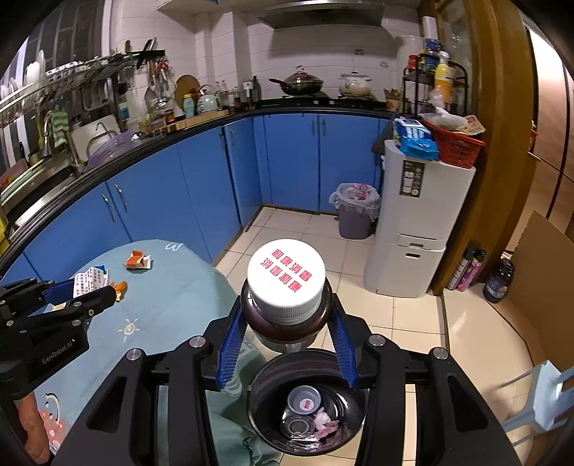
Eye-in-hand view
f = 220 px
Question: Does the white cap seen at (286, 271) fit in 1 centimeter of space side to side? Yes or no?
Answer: no

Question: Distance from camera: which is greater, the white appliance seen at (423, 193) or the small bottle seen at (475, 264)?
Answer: the small bottle

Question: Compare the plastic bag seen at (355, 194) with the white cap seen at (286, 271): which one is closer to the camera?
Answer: the white cap

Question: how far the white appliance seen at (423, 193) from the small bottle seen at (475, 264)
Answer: about 54.0 centimeters

